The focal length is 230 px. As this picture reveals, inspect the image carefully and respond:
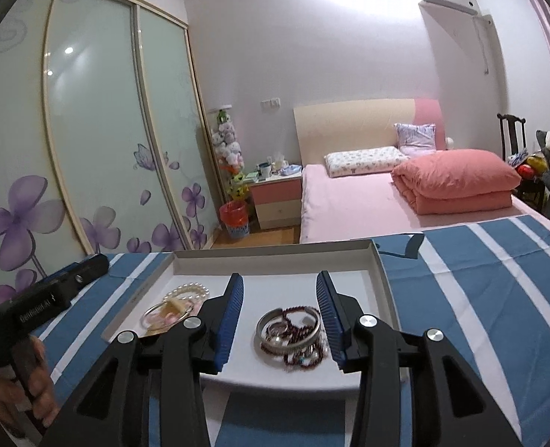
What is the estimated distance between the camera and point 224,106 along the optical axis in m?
1.903

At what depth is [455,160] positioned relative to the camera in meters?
0.876

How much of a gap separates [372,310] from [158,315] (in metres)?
0.242

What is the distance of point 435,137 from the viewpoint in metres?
1.701

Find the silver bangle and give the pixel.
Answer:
[289,331]

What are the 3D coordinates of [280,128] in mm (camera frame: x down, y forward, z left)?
(-889, 2039, -51)

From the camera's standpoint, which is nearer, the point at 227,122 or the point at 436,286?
the point at 436,286

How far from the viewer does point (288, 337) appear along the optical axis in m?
0.211

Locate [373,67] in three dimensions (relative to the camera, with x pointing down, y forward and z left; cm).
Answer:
(-145.5, 163.5, -91.1)

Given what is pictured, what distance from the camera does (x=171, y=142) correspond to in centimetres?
157.1

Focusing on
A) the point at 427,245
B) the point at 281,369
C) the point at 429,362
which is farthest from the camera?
the point at 427,245

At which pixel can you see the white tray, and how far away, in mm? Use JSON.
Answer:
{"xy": [381, 278], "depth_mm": 243}

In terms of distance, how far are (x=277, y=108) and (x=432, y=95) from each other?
1585mm

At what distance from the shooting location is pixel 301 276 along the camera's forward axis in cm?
30.9

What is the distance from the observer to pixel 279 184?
1.921 meters

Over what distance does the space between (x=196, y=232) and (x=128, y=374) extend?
188.6cm

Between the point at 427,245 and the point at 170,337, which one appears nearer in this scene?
the point at 170,337

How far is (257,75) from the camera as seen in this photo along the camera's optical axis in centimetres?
184.2

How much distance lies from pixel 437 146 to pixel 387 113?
1.982ft
